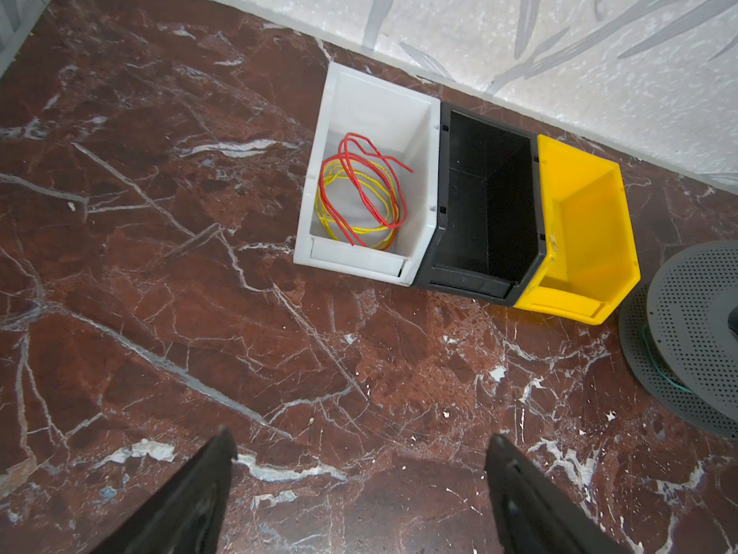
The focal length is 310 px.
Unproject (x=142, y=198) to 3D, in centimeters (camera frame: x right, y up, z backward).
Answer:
(-22.0, 7.1, -29.3)

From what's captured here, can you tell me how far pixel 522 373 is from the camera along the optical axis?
36.4 cm

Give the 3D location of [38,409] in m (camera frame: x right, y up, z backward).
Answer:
(-0.256, -0.096, -0.230)

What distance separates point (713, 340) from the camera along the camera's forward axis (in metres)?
0.349

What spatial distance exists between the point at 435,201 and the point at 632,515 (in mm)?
392

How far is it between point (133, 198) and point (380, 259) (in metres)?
0.245

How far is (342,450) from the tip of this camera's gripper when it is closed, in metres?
0.216

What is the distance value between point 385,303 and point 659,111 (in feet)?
1.807

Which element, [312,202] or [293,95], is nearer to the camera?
[312,202]

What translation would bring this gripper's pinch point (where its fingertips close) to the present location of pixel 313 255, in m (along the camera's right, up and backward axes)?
(-0.048, 0.069, -0.196)

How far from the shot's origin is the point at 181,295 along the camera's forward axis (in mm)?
280

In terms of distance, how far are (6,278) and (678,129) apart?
897 mm

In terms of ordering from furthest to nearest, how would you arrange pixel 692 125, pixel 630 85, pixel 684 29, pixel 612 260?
pixel 692 125 > pixel 630 85 > pixel 684 29 > pixel 612 260

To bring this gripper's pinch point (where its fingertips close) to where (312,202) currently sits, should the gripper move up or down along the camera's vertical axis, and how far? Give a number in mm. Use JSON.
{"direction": "up", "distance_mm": 110}

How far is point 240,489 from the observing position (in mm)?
255

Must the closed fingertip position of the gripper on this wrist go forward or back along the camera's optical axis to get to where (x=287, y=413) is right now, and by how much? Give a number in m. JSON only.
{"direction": "forward", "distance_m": 0.186}

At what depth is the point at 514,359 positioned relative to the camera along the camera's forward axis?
36.5 centimetres

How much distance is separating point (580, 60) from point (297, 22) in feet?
1.316

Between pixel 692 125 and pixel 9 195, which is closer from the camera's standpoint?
pixel 9 195

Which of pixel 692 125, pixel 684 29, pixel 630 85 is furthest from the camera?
pixel 692 125

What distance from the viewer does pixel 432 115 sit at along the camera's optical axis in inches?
12.71

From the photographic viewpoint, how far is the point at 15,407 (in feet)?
0.743

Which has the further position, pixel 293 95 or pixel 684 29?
pixel 684 29

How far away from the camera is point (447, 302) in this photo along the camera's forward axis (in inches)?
14.14

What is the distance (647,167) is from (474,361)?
0.479 m

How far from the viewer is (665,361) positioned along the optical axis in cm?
34.9

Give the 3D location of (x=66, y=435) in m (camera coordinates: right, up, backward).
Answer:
(-0.234, -0.114, -0.231)
